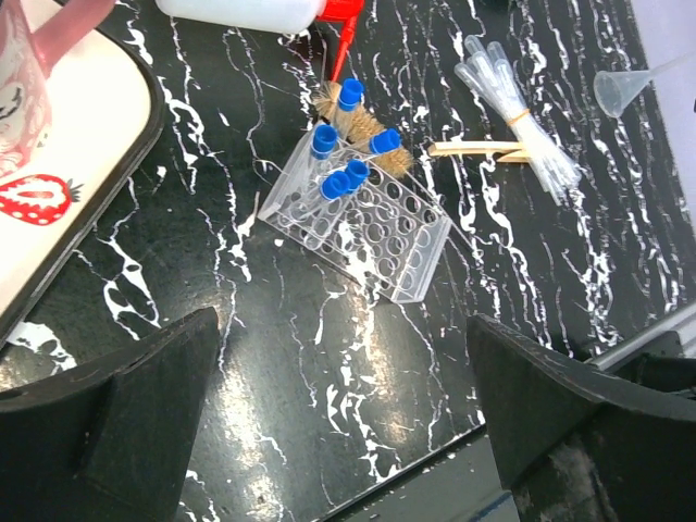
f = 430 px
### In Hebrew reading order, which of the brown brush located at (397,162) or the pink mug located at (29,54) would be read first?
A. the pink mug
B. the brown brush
B.

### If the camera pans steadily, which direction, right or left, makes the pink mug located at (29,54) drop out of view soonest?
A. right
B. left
A.

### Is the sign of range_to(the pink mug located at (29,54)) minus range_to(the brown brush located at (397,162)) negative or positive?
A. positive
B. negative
B.

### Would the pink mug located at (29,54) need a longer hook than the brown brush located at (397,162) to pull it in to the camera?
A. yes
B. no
B.

